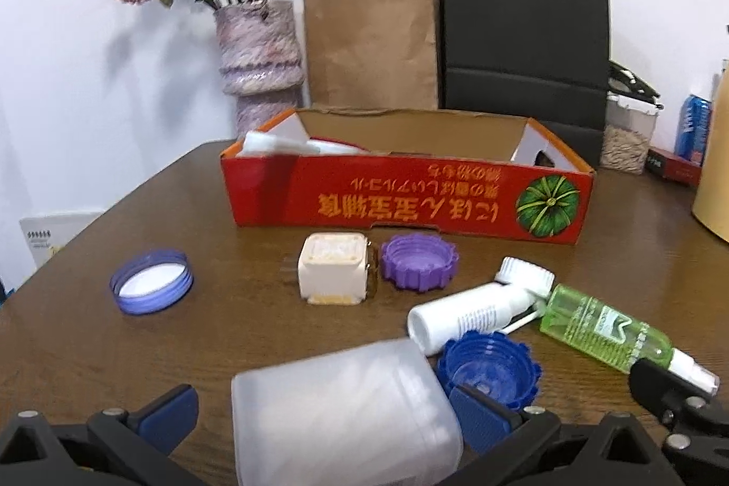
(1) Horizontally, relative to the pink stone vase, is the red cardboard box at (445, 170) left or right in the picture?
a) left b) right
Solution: b) right
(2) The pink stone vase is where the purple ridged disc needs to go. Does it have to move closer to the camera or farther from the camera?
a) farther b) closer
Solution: a) farther
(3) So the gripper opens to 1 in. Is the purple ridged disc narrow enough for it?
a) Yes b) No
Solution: b) No
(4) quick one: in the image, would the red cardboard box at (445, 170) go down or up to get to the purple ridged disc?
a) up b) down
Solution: b) down
